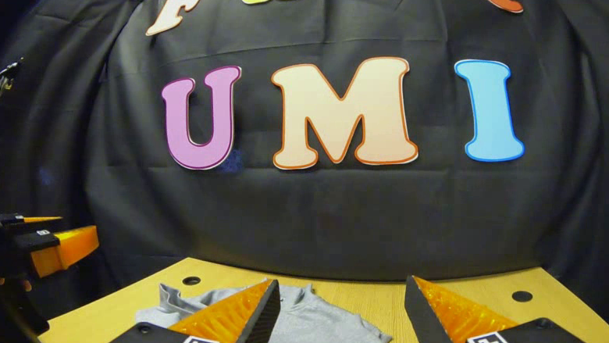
<question>Say whether the spot at pixel (x=208, y=237) is located less than 1 m from the camera that shot this. Return a boolean.</question>
<answer>True</answer>
<question>Am I right that the spot at pixel (x=240, y=226) is closer to the camera than the spot at pixel (x=488, y=245), or not? Return a boolean.</question>
<answer>False</answer>
<question>Say the depth of the spot at pixel (x=283, y=54). (in meters)</question>
<answer>0.630 m</answer>
<question>Camera distance of the spot at pixel (x=350, y=244)? (in meters)</question>
<answer>0.606 m</answer>
